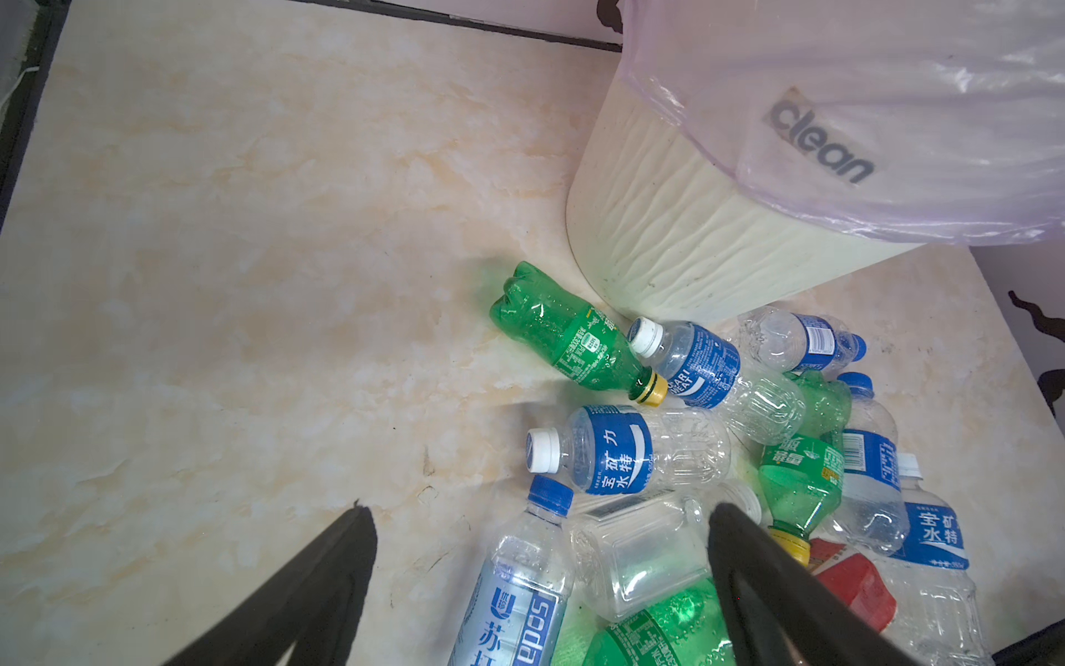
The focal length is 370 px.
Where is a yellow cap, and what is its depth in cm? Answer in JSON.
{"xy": [656, 392], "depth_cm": 31.3}
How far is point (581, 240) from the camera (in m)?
0.358
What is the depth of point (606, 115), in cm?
28.6
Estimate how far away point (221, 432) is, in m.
0.265
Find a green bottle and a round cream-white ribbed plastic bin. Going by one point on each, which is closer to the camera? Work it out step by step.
Green bottle: pixel (538, 313), depth ≈ 29.8 cm
Round cream-white ribbed plastic bin: pixel (682, 251), depth ≈ 25.9 cm
Comparison: 25.9 < 29.8
Answer: round cream-white ribbed plastic bin
